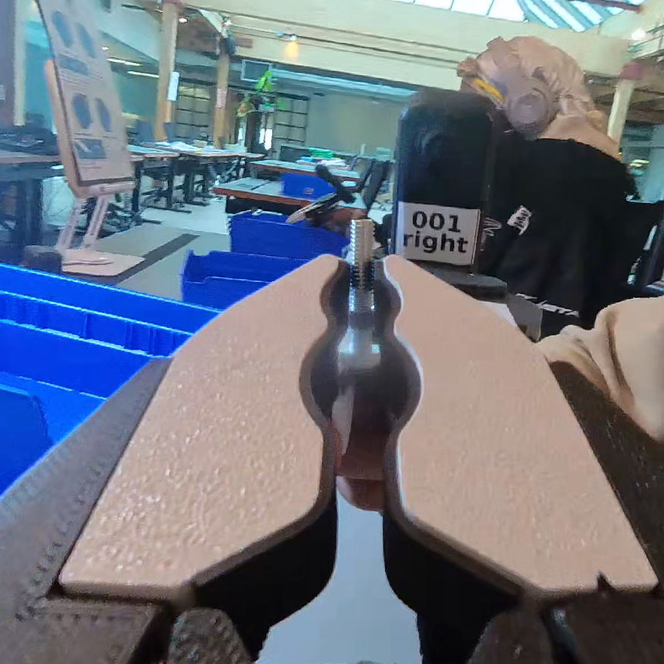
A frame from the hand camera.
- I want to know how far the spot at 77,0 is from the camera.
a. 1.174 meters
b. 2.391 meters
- a.
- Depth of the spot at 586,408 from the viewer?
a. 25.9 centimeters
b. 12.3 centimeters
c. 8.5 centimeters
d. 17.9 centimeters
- c.
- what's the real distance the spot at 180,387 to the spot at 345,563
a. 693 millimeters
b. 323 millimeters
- b.
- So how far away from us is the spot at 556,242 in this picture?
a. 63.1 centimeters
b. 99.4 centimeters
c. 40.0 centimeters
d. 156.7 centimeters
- b.
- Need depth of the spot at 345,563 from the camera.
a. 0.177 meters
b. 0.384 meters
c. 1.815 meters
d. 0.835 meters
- b.
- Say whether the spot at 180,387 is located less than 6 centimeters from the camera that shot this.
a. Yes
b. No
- b.
